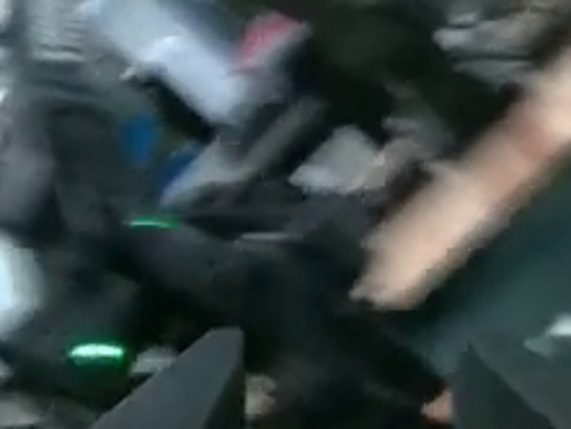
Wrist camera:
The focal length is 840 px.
In the comparison between the spot at <440, 388> and the spot at <215, 347>, the closer to the camera is the spot at <215, 347>.
From the lens, the spot at <280, 127> is about 129.3 cm away.
The nearer to the camera, of the spot at <536, 37> and the spot at <32, 288>, is the spot at <32, 288>.
